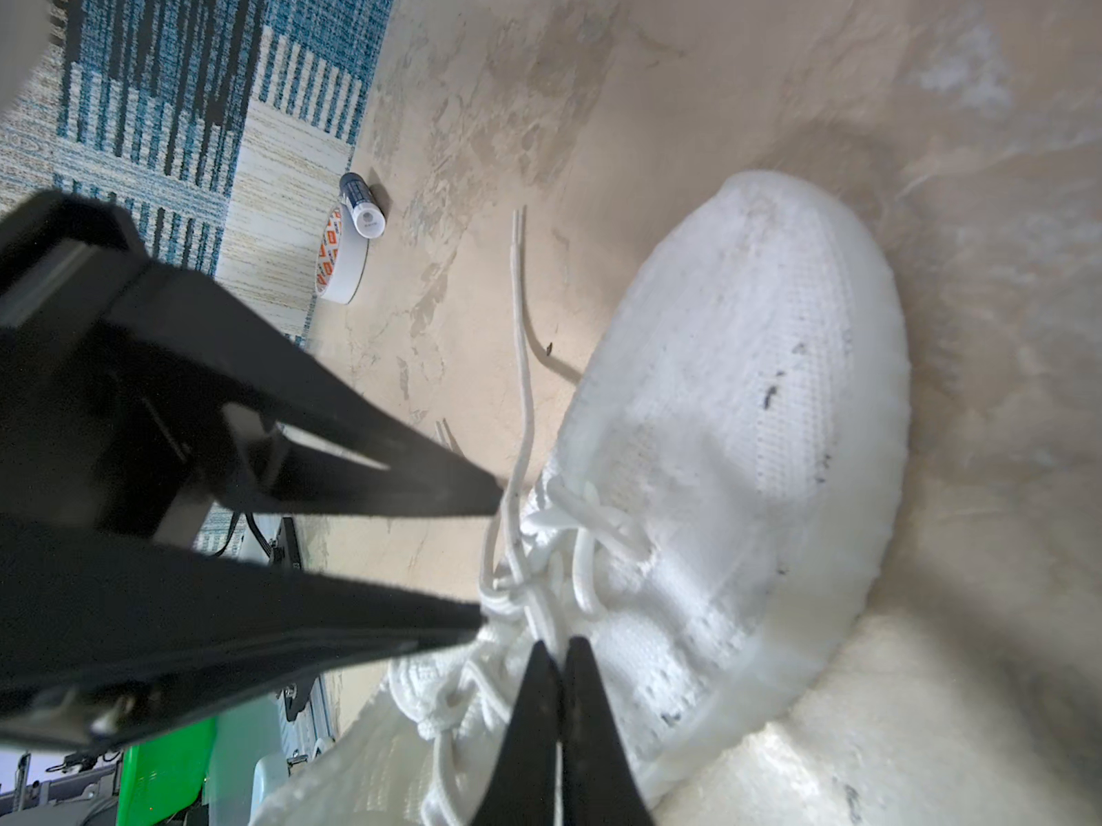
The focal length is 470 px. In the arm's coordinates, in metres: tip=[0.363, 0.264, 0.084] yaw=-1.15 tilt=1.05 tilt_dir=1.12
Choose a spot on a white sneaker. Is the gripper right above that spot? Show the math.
White sneaker: at (707, 520)
Going straight down, the gripper lands at: (666, 645)
Error right in the picture ≈ 0.016 m
Error up in the picture ≈ 0.028 m
Picture right, in the arm's axes = (cos(yaw), sin(yaw)) = (cos(-1.15), sin(-1.15)) = (0.408, -0.913)
Picture up, in the arm's axes = (-sin(yaw), cos(yaw)) = (0.913, 0.408)
Move = error right × picture right + error up × picture up = 0.016 × (0.408, -0.913) + 0.028 × (0.913, 0.408) = (0.032, -0.003) m
Goal = tip + move = (0.363, 0.264) + (0.032, -0.003) = (0.395, 0.261) m
Length of the move = √(0.032² + (-0.003)²) = 0.032 m
Lined up (within 0.02 m)? 0.032 ≥ 0.02, so no
